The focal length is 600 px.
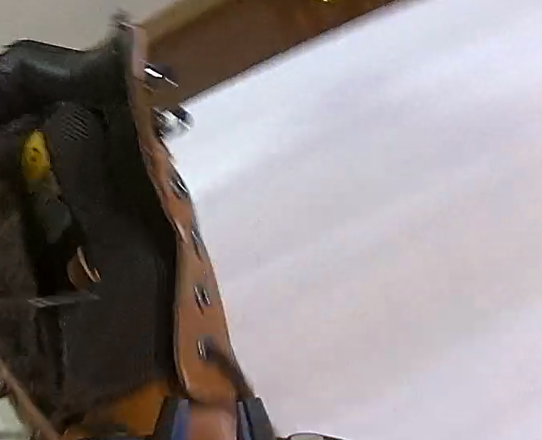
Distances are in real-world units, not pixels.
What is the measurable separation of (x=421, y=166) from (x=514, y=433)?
152mm

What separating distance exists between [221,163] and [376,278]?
0.123 metres

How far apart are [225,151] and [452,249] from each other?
14.8 cm

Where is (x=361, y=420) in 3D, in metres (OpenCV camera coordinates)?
(0.037, 0.079, 0.229)

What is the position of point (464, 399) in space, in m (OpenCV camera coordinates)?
(0.079, 0.070, 0.227)

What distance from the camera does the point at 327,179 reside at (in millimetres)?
323

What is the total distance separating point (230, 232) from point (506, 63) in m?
0.208

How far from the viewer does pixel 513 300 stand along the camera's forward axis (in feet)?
0.825

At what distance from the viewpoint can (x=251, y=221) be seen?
314 millimetres

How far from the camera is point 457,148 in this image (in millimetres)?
318

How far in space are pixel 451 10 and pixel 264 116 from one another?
165 mm

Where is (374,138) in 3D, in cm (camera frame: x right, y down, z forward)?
(5.9, -4.7, 33.7)

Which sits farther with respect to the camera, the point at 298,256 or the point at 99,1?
the point at 99,1

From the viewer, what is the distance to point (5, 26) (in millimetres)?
1495

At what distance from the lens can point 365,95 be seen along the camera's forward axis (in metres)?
0.362

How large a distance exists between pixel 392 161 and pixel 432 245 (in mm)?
60

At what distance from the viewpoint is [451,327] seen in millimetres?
249

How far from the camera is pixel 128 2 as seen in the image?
165.3 centimetres

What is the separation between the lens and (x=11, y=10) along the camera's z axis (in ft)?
4.865
